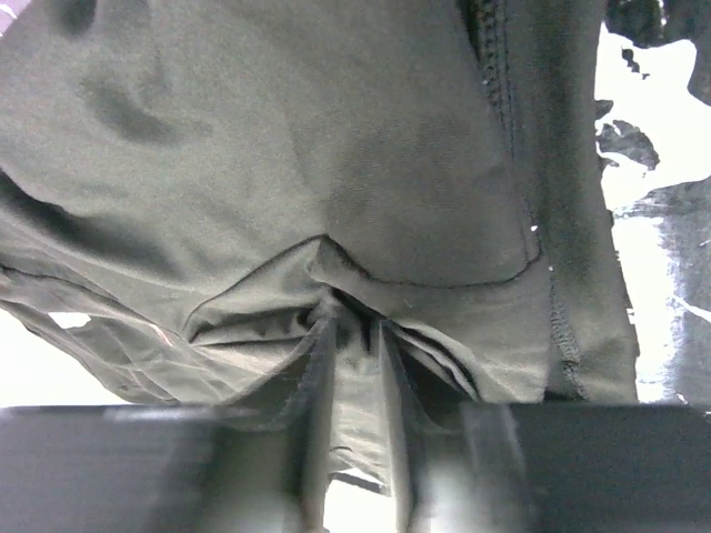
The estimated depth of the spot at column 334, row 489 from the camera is 0.523 m.
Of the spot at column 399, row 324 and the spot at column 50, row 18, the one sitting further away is the spot at column 399, row 324.
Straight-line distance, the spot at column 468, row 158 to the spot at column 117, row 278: 0.169 m.
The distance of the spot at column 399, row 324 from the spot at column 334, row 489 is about 0.460 m.
